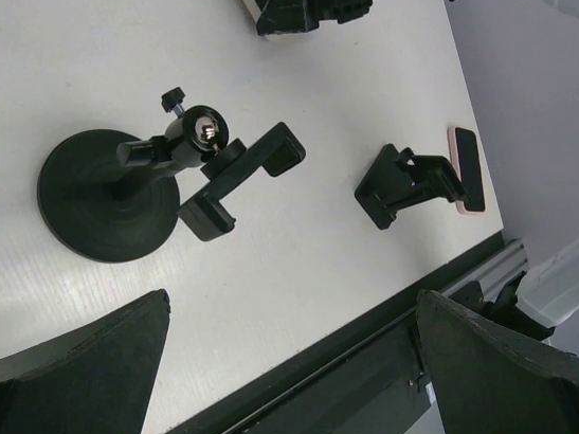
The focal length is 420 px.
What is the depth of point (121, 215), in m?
0.339
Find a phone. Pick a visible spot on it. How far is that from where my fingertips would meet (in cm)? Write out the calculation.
Where the fingertips would meet: pixel (292, 299), depth ≈ 14.9 cm
Phone: pixel (465, 151), depth ≈ 70.7 cm
Forward = object depth - fingertip depth = 70.7 - 14.9 = 55.8 cm
Right of the fingertips ≈ 29.0 cm
Down from the fingertips ≈ -18.7 cm
Total distance = √(forward² + right² + down²) = √(55.8² + 29.0² + (-18.7)²) = 65.6 cm
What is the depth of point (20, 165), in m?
0.311
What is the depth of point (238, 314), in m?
0.413
